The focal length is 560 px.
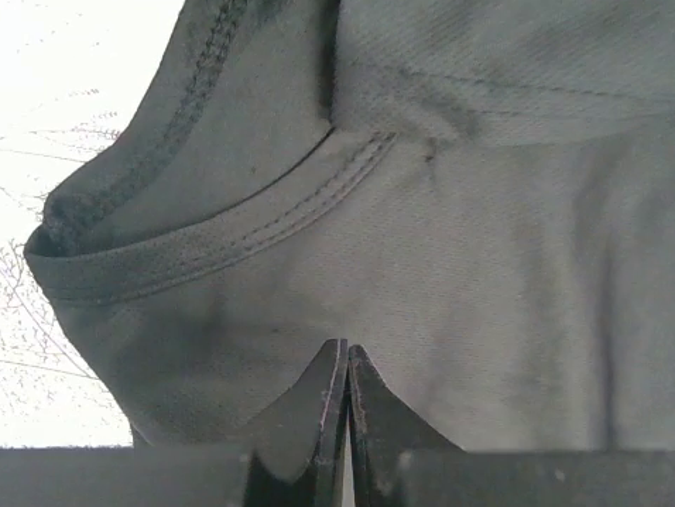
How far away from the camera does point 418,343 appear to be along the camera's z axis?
17.1 cm

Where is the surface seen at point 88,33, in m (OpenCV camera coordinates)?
(-0.056, -0.049, 0.127)

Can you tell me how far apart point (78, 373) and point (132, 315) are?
0.030 meters

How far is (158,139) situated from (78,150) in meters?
0.021

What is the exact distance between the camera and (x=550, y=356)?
176mm

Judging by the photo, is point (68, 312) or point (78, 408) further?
point (78, 408)

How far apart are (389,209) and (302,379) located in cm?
5.9

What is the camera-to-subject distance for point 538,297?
0.169m

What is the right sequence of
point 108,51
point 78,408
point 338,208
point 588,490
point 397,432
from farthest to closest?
point 78,408
point 338,208
point 108,51
point 397,432
point 588,490

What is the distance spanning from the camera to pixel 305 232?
151 mm

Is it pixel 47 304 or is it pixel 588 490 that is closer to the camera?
pixel 588 490

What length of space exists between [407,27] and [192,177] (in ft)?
0.206

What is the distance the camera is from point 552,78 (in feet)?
0.414

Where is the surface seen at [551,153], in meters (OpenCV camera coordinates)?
(0.060, -0.028, 0.155)

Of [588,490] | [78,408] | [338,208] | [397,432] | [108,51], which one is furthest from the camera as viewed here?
[78,408]

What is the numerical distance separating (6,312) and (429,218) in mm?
121

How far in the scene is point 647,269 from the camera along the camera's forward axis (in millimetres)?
171

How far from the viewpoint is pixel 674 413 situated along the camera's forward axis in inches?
7.41

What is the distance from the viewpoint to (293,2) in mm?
129

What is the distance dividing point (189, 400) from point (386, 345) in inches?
2.41

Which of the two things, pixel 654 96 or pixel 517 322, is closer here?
pixel 654 96

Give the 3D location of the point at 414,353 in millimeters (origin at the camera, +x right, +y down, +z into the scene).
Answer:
(24, 32, 173)

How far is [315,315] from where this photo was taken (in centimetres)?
16.3
